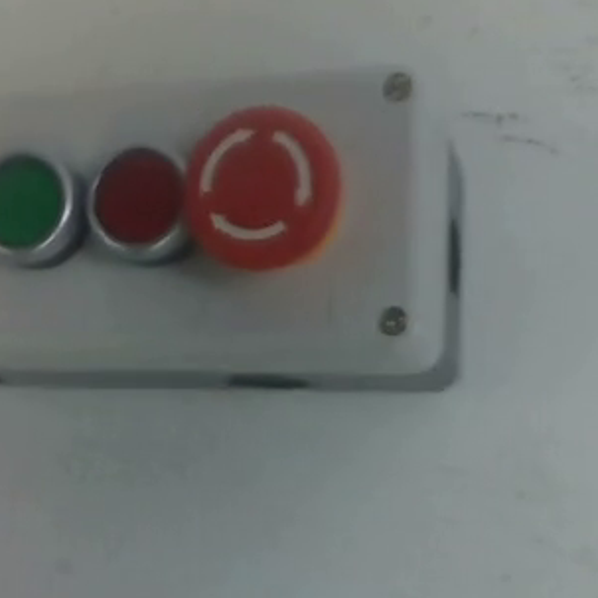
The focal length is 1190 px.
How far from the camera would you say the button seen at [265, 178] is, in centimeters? around 28.2cm
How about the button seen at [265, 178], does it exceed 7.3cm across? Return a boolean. false
